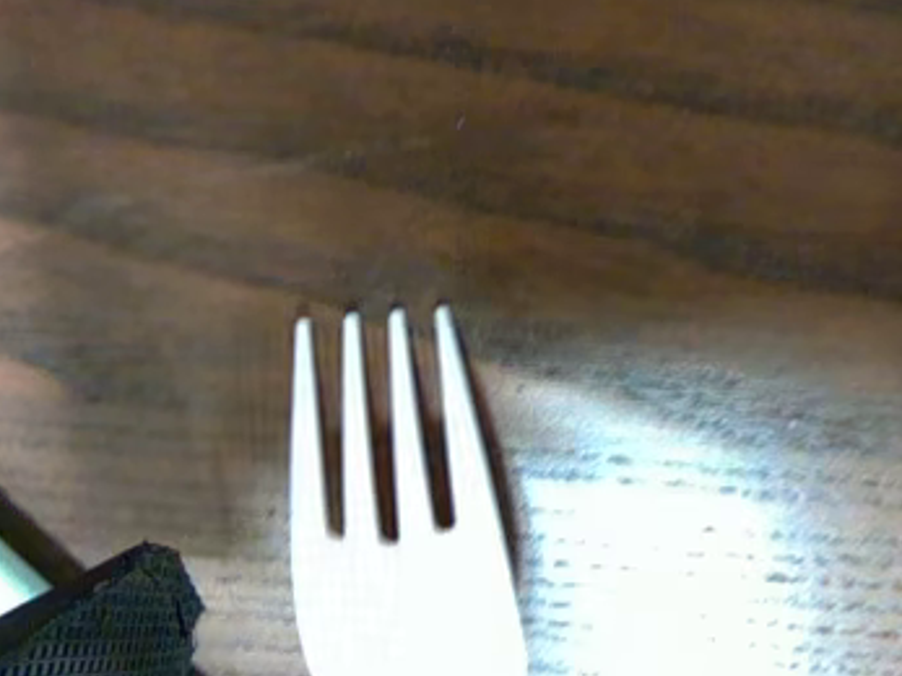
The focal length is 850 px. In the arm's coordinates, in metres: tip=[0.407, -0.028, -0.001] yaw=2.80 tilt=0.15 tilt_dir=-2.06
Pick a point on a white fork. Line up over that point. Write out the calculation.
White fork: pixel (404, 604)
Spot straight below the gripper: (566, 546)
Error right in the image ≈ -0.020 m
Error up in the image ≈ -0.007 m
Image right, in the arm's axes = (cos(yaw), sin(yaw)) = (cos(2.80), sin(2.80)) = (-0.942, 0.335)
Image up, in the arm's axes = (-sin(yaw), cos(yaw)) = (-0.335, -0.942)
Move = error right * image right + error up * image up = -0.020 * (-0.942, 0.335) + (-0.007) * (-0.335, -0.942) = (0.021, 0.000) m
New position = tip + move = (0.407, -0.028) + (0.021, 0.000) = (0.428, -0.028) m
Distance to move = sqrt(0.021^2 + 0.000^2) = 0.021 m
Lined up before moving (within 0.02 m)? 0.021 >= 0.02, so no
